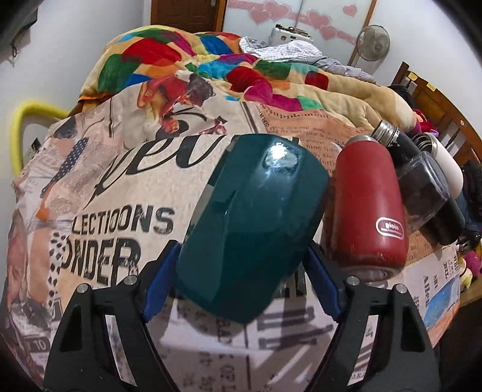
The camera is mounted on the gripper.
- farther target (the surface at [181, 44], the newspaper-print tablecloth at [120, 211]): The surface at [181, 44].
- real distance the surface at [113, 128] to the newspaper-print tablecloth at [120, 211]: 0.30 m.
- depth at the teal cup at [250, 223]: 0.07 m.
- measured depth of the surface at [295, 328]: 0.10 m.
